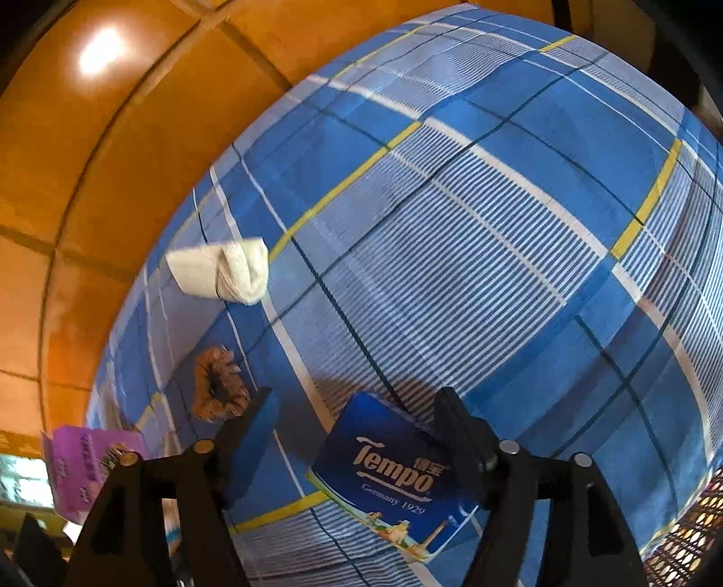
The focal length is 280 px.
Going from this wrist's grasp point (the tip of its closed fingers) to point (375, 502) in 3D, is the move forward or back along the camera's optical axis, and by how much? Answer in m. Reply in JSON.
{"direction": "back", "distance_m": 0.034}

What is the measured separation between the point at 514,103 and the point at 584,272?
137mm

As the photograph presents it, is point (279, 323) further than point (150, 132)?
No

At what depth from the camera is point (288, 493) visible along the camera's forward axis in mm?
144

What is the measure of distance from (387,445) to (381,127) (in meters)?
0.210

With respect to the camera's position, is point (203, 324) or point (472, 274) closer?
point (472, 274)

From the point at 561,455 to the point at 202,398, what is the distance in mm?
221

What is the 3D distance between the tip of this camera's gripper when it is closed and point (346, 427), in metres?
0.021

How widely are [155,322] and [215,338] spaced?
0.133 meters

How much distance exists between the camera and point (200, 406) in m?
0.169

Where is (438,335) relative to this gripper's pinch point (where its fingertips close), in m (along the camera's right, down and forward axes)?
(0.039, -0.027, 0.001)

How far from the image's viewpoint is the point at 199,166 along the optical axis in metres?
0.301

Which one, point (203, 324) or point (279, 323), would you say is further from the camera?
point (203, 324)

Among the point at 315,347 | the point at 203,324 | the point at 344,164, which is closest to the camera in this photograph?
the point at 315,347

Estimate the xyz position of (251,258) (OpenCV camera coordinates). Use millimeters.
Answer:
(-70, -39, 176)

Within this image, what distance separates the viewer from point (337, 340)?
15.5 centimetres

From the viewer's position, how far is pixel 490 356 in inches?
4.58

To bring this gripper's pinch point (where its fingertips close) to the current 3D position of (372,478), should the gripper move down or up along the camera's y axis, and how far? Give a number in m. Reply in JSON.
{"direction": "down", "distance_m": 0.030}

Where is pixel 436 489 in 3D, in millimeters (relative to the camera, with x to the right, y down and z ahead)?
(31, 67, 88)

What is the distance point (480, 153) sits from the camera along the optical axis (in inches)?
5.45

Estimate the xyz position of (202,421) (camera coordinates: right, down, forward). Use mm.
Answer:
(-127, 88, 195)

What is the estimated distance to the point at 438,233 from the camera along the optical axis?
142mm

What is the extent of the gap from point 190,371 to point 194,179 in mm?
274

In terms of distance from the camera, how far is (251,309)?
193mm

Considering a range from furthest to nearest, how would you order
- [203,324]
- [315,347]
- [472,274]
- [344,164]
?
[203,324]
[344,164]
[315,347]
[472,274]

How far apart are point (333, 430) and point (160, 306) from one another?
0.271m

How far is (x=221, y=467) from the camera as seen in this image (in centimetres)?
6.5
